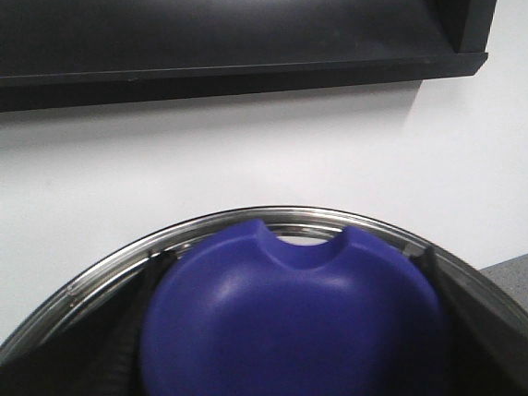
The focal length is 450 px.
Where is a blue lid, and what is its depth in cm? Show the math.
Pixel: (257, 315)
Endpoints: (149, 307), (441, 307)
Size in the image = 441 - 149 = 292 px
Actual size: about 5.3 cm
Depth = focal length * actual size / size in the image = 450 * 5.3 / 292 = 8.2 cm
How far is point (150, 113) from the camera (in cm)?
35.9
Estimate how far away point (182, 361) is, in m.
0.08
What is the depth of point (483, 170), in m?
0.58
